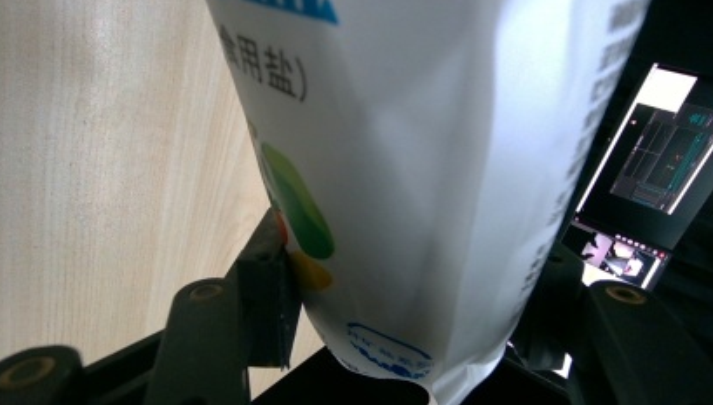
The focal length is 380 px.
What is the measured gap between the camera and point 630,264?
154.5 centimetres

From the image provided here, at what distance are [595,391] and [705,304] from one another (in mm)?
2244

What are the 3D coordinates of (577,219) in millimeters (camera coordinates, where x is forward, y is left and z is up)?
(1578, -927, -70)

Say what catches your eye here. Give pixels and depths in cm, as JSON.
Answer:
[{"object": "pouch", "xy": [407, 168], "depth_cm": 5.1}]

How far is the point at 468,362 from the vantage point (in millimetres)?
78

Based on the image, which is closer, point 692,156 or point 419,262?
point 419,262

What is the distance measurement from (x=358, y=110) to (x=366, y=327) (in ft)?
0.150

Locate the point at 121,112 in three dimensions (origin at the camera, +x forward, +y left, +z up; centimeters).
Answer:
(16.6, 10.4, 4.0)

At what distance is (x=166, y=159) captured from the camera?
0.636 feet

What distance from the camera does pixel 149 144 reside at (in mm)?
182

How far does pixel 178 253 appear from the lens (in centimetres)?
22.7

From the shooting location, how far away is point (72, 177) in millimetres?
160

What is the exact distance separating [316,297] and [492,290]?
0.035m

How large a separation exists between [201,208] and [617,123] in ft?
5.169

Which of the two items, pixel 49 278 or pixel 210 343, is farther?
pixel 49 278

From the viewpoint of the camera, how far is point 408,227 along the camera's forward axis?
57 millimetres

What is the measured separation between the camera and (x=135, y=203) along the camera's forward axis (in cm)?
19.0

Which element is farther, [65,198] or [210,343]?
[65,198]
